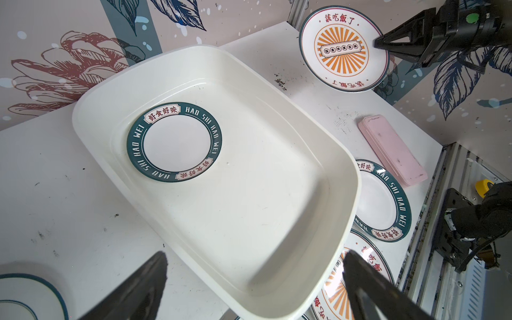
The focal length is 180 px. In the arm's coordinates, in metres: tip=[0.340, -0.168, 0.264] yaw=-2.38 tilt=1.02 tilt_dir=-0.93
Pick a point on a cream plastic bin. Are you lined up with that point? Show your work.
Cream plastic bin: pixel (255, 222)
Spot straight below the gripper: (225, 269)
Offset right in the picture ≈ 0.051 m
Offset up in the picture ≈ 0.071 m
Picture right, in the arm's axes = (cos(yaw), sin(yaw)) = (cos(-2.38), sin(-2.38)) = (-0.724, -0.690)
Picture up, in the arm's axes = (-sin(yaw), cos(yaw)) = (0.690, -0.724)
Move = offset right * picture right + offset up * picture up = 0.051 * (-0.724, -0.690) + 0.071 * (0.690, -0.724) = (0.012, -0.087) m
Goal = tip + move = (0.340, -0.168) + (0.012, -0.087) = (0.352, -0.255) m
Distance to move = sqrt(0.012^2 + (-0.087)^2) = 0.088 m
Lined up (within 0.02 m)? 0.088 >= 0.02, so no
